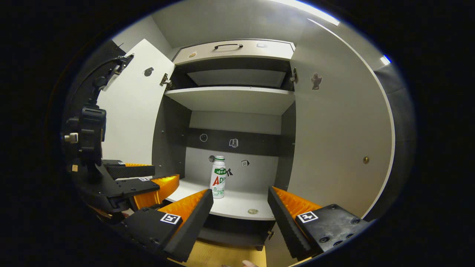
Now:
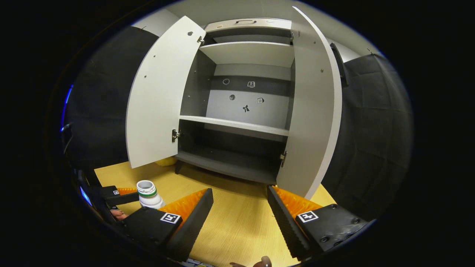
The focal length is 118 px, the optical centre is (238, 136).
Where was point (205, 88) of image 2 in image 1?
[180, 144]
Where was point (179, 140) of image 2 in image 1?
hidden
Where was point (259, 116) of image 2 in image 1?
[244, 182]
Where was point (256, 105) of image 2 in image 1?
[241, 168]
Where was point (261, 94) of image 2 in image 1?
[246, 156]
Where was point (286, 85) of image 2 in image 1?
[275, 142]
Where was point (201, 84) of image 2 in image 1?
[174, 140]
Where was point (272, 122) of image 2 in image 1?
[258, 188]
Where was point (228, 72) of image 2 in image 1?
[206, 123]
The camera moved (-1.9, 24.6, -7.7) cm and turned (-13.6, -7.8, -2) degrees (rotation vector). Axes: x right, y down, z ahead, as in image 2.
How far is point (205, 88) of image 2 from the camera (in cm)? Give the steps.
Same point in image 1: (180, 144)
Lens distortion: too large to triangulate
Depth by eye ~ 64.1 cm
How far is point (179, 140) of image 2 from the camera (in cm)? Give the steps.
Same point in image 1: hidden, so can't triangulate
Depth by eye ~ 54.0 cm
